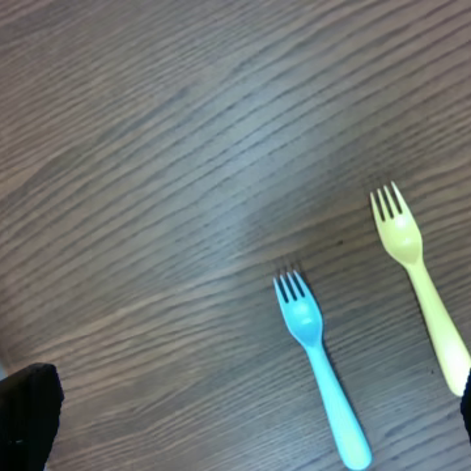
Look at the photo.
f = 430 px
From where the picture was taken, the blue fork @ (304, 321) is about 29.5 cm away.
